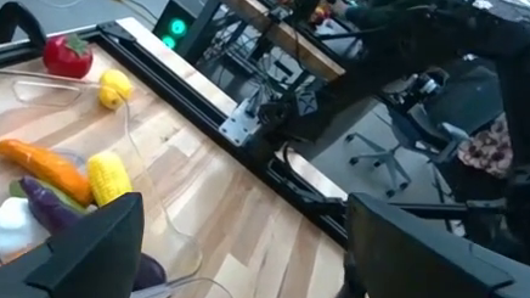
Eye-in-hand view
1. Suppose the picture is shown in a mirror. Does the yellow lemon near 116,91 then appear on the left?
no
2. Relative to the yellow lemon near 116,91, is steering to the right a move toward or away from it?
away from
